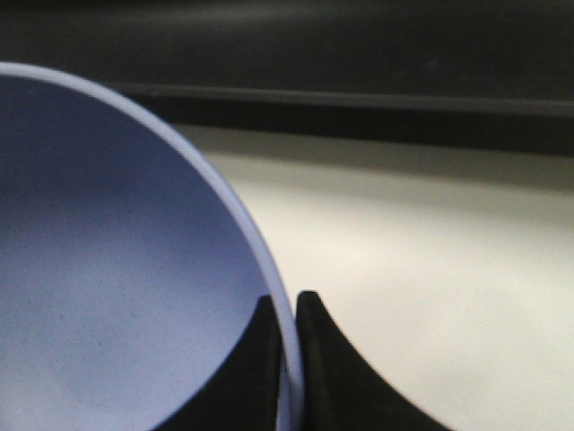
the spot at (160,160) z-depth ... 128 mm
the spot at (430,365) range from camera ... 348 mm
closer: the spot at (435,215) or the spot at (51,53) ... the spot at (435,215)
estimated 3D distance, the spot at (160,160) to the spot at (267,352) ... 69 mm
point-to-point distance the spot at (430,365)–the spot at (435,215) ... 120 mm
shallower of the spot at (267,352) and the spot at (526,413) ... the spot at (267,352)
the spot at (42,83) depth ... 114 mm
